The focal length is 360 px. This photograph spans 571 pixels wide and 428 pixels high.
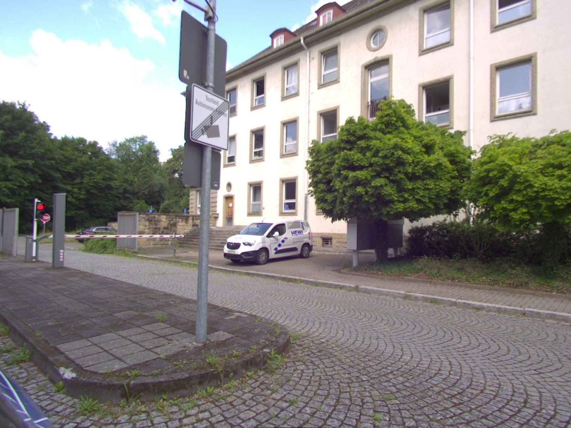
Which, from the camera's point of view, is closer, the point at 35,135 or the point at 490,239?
the point at 490,239

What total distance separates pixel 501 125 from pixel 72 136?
7014 centimetres

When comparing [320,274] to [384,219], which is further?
[320,274]

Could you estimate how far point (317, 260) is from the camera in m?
15.8

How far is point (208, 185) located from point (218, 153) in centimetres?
253

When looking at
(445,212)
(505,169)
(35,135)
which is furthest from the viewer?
(35,135)

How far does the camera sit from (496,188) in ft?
28.1

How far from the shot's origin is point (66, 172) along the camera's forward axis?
59520mm

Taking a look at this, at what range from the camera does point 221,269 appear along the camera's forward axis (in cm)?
1395

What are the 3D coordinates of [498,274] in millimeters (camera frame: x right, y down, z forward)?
(5679, 1555, 9342)

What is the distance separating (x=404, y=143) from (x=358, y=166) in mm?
1630

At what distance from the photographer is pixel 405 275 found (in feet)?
35.1

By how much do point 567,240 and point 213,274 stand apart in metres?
10.6

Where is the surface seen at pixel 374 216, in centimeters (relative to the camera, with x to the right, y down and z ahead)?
(273, 8, 1081)

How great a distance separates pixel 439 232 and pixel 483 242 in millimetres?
2302

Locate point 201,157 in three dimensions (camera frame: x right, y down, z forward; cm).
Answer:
(-658, -433, 2819)

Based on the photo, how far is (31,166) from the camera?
5213 cm

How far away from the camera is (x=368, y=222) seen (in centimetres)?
1240

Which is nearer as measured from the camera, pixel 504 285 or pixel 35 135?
pixel 504 285

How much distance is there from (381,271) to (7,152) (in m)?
57.7

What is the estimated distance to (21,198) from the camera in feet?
168

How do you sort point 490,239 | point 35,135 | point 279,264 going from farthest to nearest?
point 35,135 > point 279,264 > point 490,239

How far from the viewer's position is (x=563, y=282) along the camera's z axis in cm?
818
